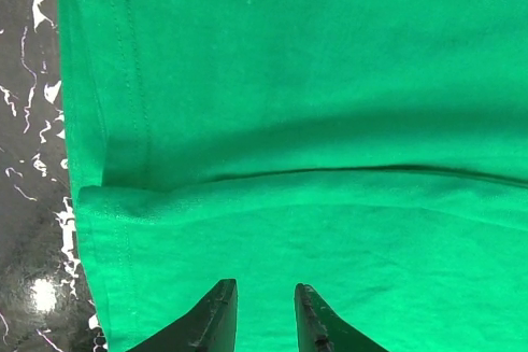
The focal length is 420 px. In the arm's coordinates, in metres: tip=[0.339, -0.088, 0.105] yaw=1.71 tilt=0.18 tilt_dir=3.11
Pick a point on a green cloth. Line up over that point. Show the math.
Green cloth: at (390, 143)
Where the gripper would land: (264, 190)
Gap right in the picture ≈ 0.062 m
Gap up in the picture ≈ 0.016 m
Picture right, in the arm's axes = (cos(yaw), sin(yaw)) = (cos(1.71), sin(1.71)) = (-0.139, 0.990)
Picture up, in the arm's axes = (-sin(yaw), cos(yaw)) = (-0.990, -0.139)
Move = gap right × picture right + gap up × picture up = 0.062 × (-0.139, 0.990) + 0.016 × (-0.990, -0.139) = (-0.024, 0.059) m
New position = tip + move = (0.339, -0.088) + (-0.024, 0.059) = (0.315, -0.029) m
Distance to move = √((-0.024)² + 0.059²) = 0.064 m
Already lined up (within 0.02 m)? 0.064 ≥ 0.02, so no
